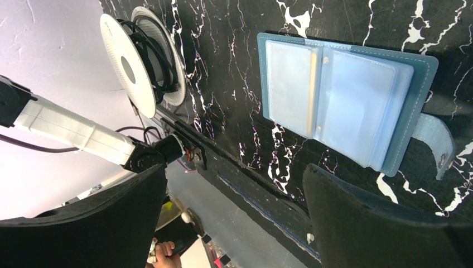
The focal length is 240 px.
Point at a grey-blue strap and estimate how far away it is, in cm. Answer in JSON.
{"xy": [430, 131], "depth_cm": 17.4}
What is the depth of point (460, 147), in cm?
16.7
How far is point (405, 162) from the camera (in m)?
0.203
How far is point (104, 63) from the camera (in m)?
0.695
